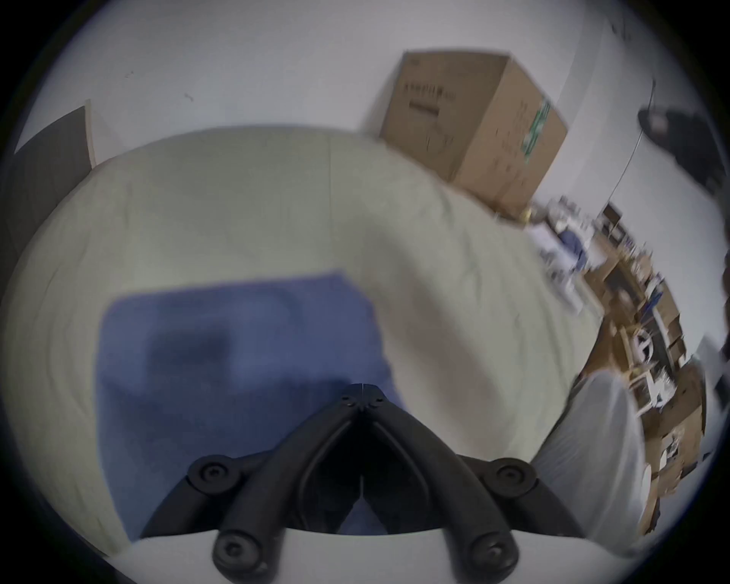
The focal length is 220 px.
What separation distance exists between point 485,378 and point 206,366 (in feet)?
0.844

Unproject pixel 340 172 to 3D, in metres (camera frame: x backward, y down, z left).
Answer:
(-0.417, -0.260, 0.054)

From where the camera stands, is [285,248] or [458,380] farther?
[285,248]

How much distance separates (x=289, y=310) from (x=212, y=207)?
0.212 metres

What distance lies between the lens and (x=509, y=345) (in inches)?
9.14

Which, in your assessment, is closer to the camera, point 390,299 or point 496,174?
point 390,299

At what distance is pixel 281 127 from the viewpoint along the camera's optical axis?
2.188ft

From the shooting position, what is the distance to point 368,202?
0.352m

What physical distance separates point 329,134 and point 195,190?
2.089 ft

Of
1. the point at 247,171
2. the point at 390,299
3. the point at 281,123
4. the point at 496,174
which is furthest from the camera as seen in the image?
the point at 281,123

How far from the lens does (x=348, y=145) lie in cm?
62.1

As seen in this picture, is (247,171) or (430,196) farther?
(430,196)

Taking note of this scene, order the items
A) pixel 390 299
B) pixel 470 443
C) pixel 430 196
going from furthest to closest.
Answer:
pixel 430 196 → pixel 390 299 → pixel 470 443

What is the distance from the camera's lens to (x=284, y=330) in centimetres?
16.9

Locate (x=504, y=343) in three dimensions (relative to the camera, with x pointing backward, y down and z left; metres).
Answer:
(-0.232, 0.064, -0.175)

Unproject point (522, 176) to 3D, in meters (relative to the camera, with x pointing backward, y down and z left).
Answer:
(-0.636, -0.467, -0.632)

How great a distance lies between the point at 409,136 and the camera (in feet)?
2.389

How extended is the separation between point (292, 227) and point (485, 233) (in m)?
0.406

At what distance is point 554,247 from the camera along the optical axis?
1.837 feet

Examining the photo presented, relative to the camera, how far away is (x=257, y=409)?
0.126 m

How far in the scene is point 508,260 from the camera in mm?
384

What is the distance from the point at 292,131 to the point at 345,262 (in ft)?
2.399

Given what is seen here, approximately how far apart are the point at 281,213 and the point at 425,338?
241 mm
